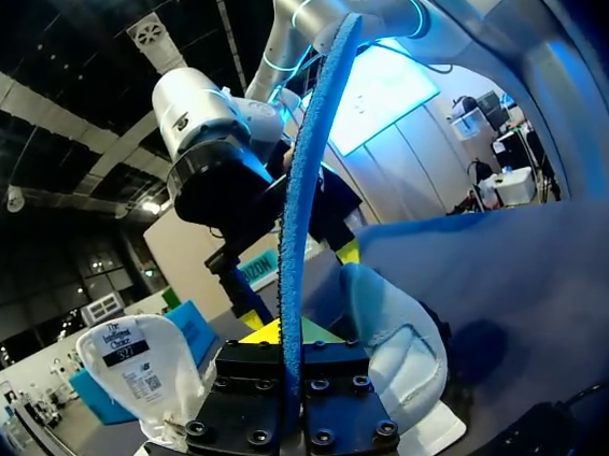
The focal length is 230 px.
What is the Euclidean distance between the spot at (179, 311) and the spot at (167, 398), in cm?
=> Somewhere around 46.8cm.
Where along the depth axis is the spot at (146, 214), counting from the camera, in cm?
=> I'd say 582.8cm.
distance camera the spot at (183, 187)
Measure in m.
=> Depth: 0.133m.
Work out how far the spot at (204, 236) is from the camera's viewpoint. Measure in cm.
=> Estimated at 224.3cm.
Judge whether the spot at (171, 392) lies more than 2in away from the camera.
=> yes
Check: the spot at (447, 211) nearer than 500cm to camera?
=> yes
